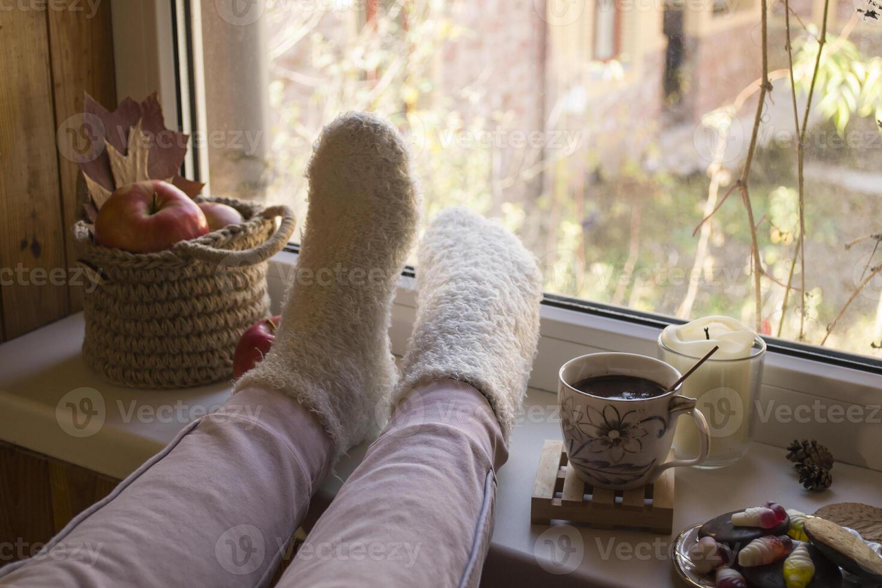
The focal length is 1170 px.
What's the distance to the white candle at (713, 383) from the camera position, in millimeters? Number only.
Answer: 873
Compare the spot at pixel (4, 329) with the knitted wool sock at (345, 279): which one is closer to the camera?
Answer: knitted wool sock at (345, 279)
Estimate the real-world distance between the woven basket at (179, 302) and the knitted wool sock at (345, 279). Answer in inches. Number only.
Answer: 6.3
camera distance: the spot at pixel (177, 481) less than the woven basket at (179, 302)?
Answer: yes
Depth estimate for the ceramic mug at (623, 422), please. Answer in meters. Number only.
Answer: 0.796
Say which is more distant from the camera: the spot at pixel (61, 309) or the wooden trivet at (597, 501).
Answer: spot at pixel (61, 309)
